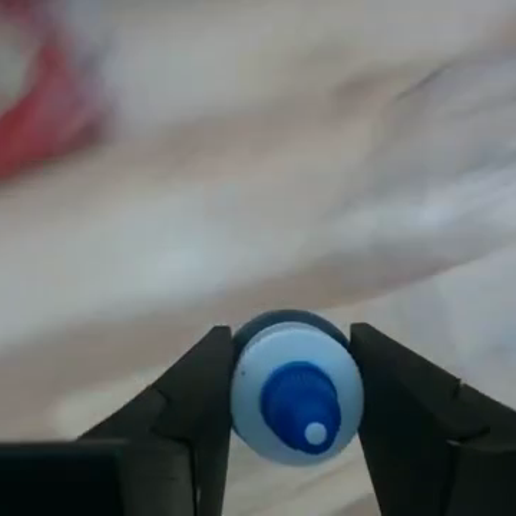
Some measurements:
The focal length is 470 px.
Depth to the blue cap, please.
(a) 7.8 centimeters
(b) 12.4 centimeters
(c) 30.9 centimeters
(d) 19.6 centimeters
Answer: (a) 7.8 centimeters
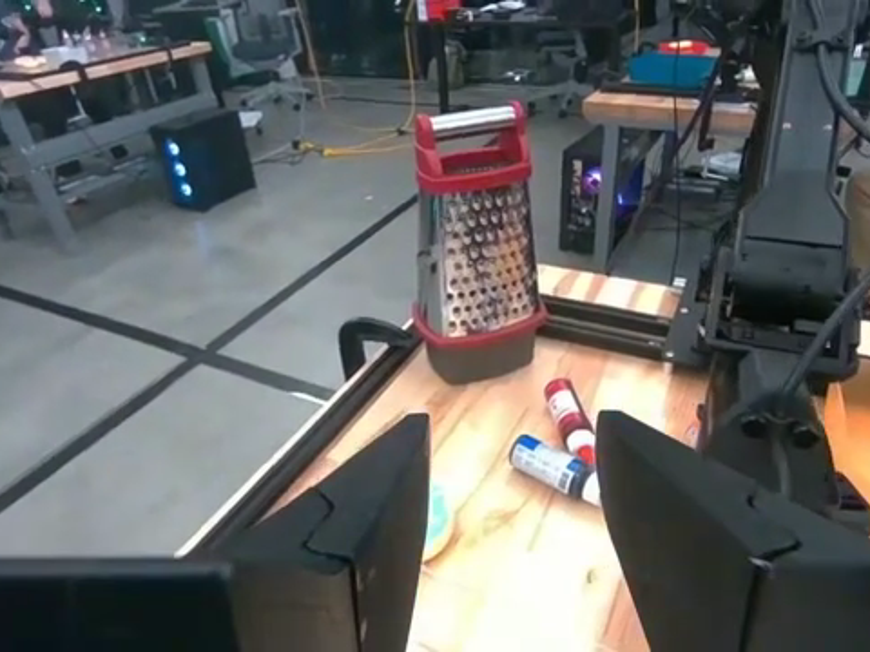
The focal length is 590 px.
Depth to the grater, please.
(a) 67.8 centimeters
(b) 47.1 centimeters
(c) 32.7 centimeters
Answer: (a) 67.8 centimeters
